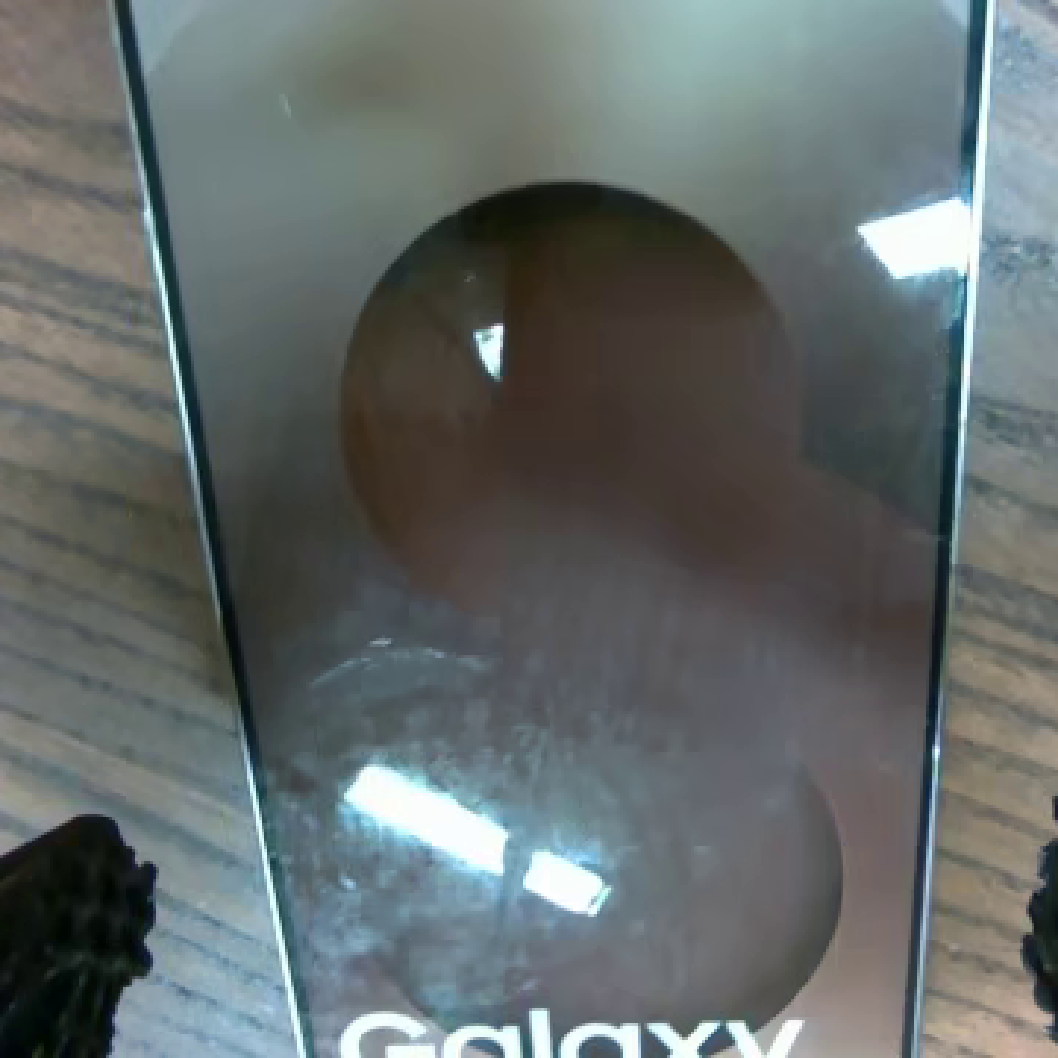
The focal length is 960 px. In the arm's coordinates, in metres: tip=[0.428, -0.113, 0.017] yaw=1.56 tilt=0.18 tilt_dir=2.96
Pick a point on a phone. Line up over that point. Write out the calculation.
Phone: pixel (559, 233)
Spot straight below the gripper: (586, 788)
Error right in the image ≈ -0.003 m
Error up in the image ≈ 0.061 m
Image right, in the arm's axes = (cos(yaw), sin(yaw)) = (cos(1.56), sin(1.56)) = (0.011, 1.000)
Image up, in the arm's axes = (-sin(yaw), cos(yaw)) = (-1.000, 0.011)
Move = error right × image right + error up × image up = -0.003 × (0.011, 1.000) + 0.061 × (-1.000, 0.011) = (-0.061, -0.002) m
New position = tip + move = (0.428, -0.113) + (-0.061, -0.002) = (0.367, -0.115) m
Distance to move = √((-0.061)² + (-0.002)²) = 0.061 m
Lined up already (within 0.02 m)? 0.061 ≥ 0.02, so no
